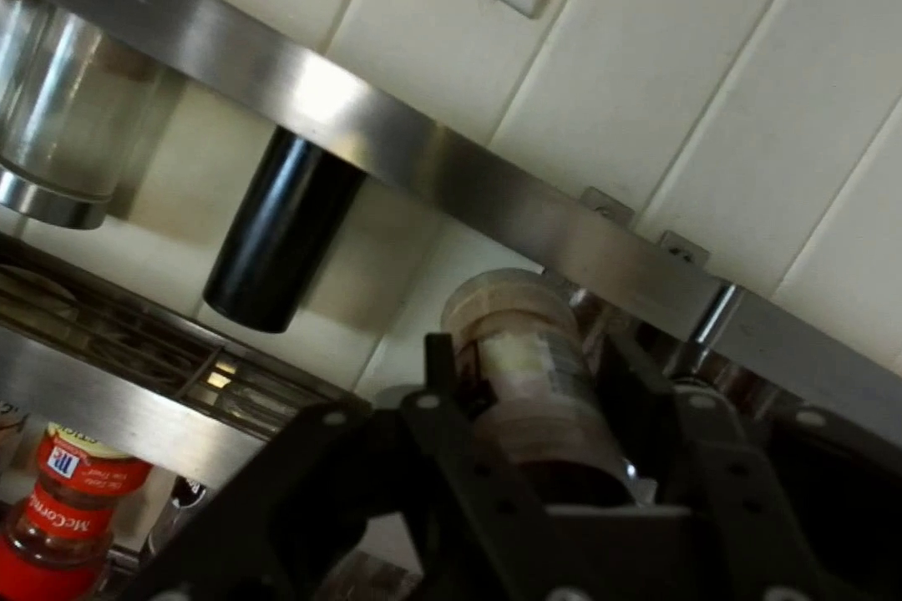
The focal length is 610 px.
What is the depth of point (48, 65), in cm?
22.4
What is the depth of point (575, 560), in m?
0.07
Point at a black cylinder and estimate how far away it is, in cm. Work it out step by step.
Pixel: (306, 182)
Opposite edges: (237, 213), (322, 257)
Size in the image = √((322 - 237)² + (257 - 213)²) = 96 px
Actual size ≈ 3.8 cm
Distance from the camera = focal length · actual size / size in the image = 610 · 3.8 / 96 = 24.1 cm
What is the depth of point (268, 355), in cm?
29.9
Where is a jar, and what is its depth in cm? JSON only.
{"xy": [72, 130], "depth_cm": 23.2}
